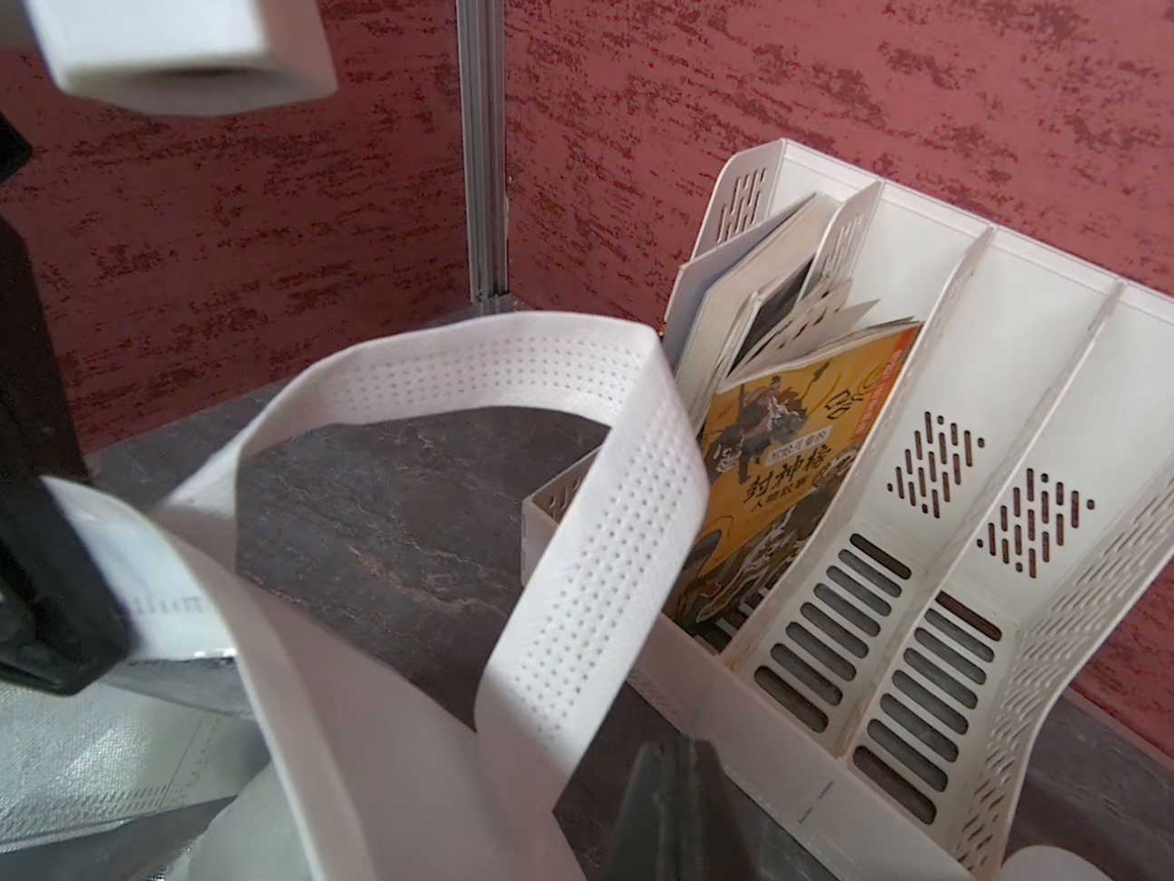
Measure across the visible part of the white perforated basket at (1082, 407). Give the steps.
Actual size ≈ 37.3 cm
Opposite edges: (777, 819), (1024, 237)
Size in the image = sqrt((1024 - 777)^2 + (819 - 237)^2) = 632 px
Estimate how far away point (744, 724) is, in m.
0.35
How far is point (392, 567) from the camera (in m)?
0.46
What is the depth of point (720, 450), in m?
0.32
